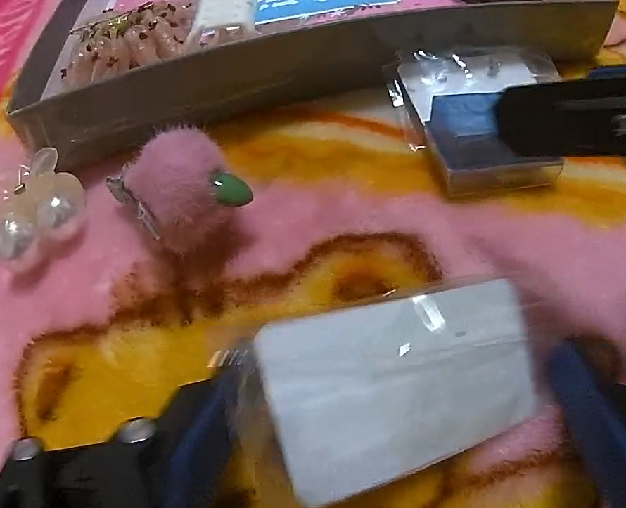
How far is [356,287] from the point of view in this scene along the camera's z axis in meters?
0.129

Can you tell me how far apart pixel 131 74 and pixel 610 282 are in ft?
0.608

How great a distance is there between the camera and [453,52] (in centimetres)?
16.8

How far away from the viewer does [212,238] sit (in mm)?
145

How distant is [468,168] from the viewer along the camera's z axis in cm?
13.1

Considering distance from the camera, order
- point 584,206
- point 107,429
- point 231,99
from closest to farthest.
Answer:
point 107,429
point 584,206
point 231,99

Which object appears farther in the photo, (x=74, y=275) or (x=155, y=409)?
(x=74, y=275)

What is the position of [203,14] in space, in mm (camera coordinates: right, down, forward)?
(-50, -98, 158)

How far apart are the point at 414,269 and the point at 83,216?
127mm

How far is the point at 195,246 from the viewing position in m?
0.133

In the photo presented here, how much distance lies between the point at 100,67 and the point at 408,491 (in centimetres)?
19.9

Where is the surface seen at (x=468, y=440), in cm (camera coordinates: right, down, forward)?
(3.5, 4.6, 9.3)

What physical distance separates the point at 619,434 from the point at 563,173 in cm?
10.9

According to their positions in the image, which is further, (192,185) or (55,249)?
(55,249)

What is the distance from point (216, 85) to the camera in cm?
16.0

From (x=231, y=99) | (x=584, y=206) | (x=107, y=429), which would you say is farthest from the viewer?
(x=231, y=99)

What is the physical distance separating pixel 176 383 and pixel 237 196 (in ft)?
0.192

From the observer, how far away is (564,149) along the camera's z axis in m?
0.085

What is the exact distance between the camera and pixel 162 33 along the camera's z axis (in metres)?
0.172

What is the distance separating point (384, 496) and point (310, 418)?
0.033 metres

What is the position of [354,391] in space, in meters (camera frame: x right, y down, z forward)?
(0.008, 0.029, 0.090)

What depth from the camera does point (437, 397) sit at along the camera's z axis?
0.093 metres
